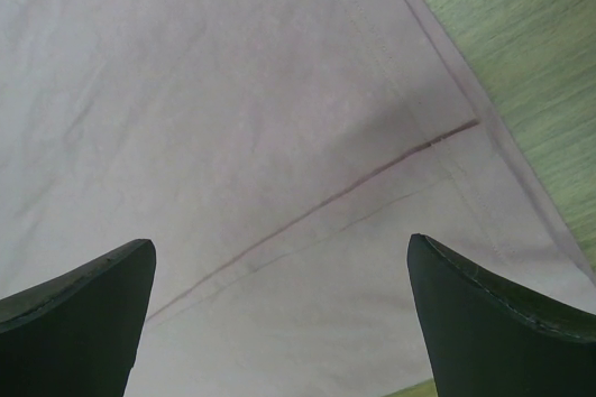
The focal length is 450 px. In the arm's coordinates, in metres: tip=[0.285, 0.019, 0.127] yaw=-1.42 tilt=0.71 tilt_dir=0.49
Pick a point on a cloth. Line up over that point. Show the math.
Cloth: at (229, 91)
Going straight down, the gripper lands at: (337, 186)
Error right in the image ≈ -0.060 m
Error up in the image ≈ 0.052 m
Image right, in the arm's axes = (cos(yaw), sin(yaw)) = (cos(-1.42), sin(-1.42)) = (0.150, -0.989)
Image up, in the arm's axes = (-sin(yaw), cos(yaw)) = (0.989, 0.150)
Move = error right × image right + error up × image up = -0.060 × (0.150, -0.989) + 0.052 × (0.989, 0.150) = (0.042, 0.067) m
New position = tip + move = (0.285, 0.019) + (0.042, 0.067) = (0.327, 0.086) m
Distance to move = √(0.042² + 0.067²) = 0.079 m
Lined up before the move (within 0.02 m)? 0.079 ≥ 0.02, so no
